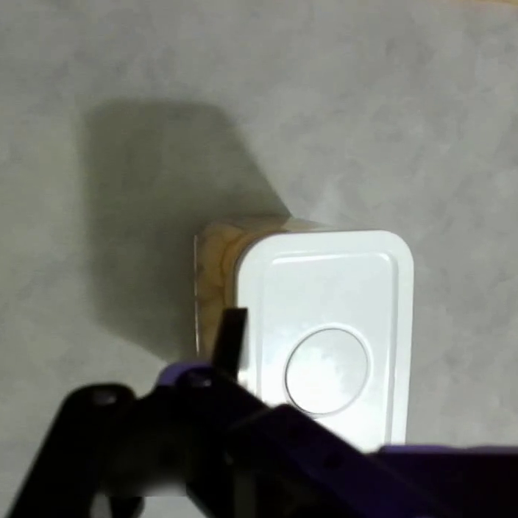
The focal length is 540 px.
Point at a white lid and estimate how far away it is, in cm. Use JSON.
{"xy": [322, 280], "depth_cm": 29.1}
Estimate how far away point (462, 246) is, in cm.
51.9
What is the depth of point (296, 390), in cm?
29.6
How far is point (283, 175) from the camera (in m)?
0.443
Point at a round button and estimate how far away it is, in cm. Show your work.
Pixel: (325, 372)
Endpoints: (327, 329), (327, 413)
Apparent size = 413 − 329 = 84 px
True size ≈ 4.9 cm
Distance from the camera = focal length × true size / apparent size = 540 × 4.9 / 84 = 31.5 cm
